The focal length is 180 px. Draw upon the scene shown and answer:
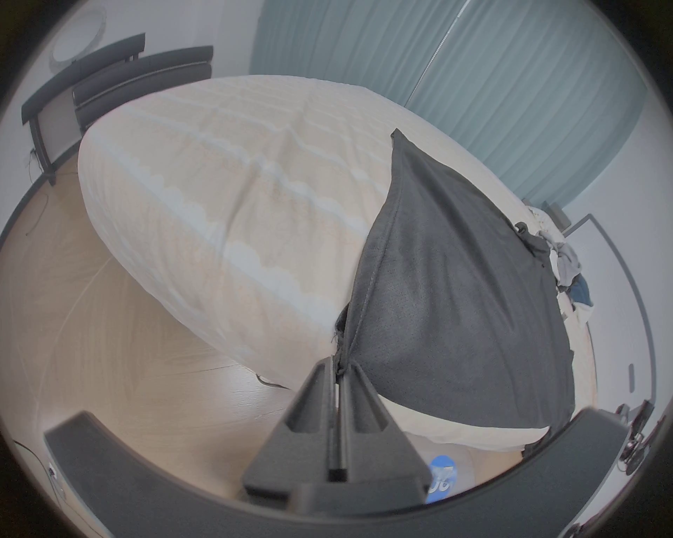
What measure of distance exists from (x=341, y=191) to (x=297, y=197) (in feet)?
0.144

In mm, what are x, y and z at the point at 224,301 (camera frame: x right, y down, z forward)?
(-70, 20, 102)

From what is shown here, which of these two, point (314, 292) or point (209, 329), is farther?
point (209, 329)

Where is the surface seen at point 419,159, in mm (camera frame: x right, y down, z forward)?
(133, -177, 251)

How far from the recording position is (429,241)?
151 millimetres

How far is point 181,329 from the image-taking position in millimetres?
388

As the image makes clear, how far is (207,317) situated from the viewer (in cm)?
11.6

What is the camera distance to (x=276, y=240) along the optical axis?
0.114 metres

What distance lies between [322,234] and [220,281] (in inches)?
2.91

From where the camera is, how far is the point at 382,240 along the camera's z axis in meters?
0.128

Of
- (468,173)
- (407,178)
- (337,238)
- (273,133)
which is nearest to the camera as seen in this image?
(337,238)

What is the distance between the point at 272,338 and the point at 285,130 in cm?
23.2

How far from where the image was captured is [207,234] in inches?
4.03

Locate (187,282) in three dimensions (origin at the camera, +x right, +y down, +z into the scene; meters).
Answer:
(-0.103, 0.009, 0.104)

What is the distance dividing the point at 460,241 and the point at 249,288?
21.0cm

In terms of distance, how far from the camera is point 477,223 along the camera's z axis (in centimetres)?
22.0

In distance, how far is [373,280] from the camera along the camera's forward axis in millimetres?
111

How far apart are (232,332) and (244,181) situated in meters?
0.114

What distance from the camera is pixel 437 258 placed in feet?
0.473

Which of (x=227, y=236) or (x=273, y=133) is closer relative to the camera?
(x=227, y=236)

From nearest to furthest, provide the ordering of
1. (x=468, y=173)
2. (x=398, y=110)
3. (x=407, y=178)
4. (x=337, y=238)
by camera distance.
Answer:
(x=337, y=238), (x=407, y=178), (x=468, y=173), (x=398, y=110)

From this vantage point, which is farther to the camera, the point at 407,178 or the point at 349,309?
the point at 407,178

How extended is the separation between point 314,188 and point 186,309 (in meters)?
0.154
